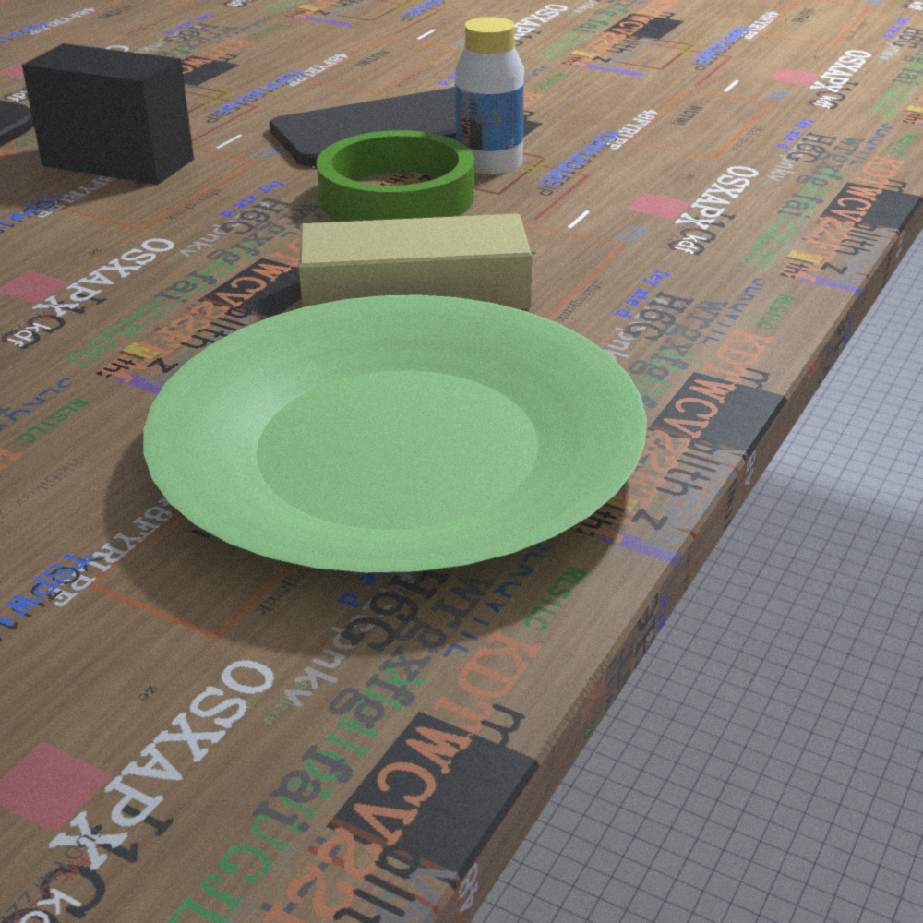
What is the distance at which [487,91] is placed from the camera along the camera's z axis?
0.810m

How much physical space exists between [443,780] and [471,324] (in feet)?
0.903

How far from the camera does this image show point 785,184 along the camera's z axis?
823mm

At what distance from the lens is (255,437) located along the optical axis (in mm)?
592

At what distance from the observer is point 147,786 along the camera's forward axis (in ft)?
1.426

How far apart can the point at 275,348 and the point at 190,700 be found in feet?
0.716

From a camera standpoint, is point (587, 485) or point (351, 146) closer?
point (587, 485)

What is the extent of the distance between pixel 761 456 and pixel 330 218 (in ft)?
1.025

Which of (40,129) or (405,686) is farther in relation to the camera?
(40,129)

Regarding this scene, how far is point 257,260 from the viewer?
744mm

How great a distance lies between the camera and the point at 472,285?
0.682 metres

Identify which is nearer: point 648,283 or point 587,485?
point 587,485

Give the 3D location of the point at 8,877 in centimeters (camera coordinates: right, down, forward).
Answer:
(-13.7, 12.6, 40.6)

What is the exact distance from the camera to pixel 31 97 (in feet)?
2.725

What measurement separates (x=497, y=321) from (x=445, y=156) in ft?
0.694

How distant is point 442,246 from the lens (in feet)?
2.238

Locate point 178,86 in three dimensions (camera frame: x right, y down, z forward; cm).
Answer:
(-17.5, -23.2, 83.0)

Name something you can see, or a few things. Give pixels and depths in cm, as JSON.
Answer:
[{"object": "block", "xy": [417, 259], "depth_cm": 67.2}, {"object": "plate", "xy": [394, 433], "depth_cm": 59.5}]
